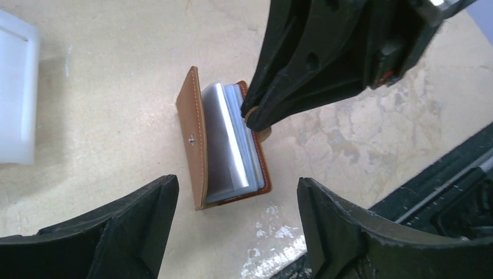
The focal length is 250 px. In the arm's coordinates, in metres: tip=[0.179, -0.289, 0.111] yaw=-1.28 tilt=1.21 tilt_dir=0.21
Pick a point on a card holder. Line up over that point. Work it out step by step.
Card holder: at (230, 178)
Where the gripper would land: (222, 196)
Offset right in the image ≈ 0.005 m
Offset up in the image ≈ 0.012 m
Image right, in the arm's axes = (cos(yaw), sin(yaw)) = (cos(-1.28), sin(-1.28)) = (0.287, -0.958)
Image up, in the arm's axes = (-sin(yaw), cos(yaw)) = (0.958, 0.287)
Move = offset right × image right + offset up × image up = 0.005 × (0.287, -0.958) + 0.012 × (0.958, 0.287) = (0.013, -0.001) m
New position = tip + move = (0.179, -0.289) + (0.013, -0.001) = (0.192, -0.290) m
Distance to move = √(0.013² + (-0.001)²) = 0.013 m
Lined up already (within 0.02 m)? 0.013 < 0.02, so yes
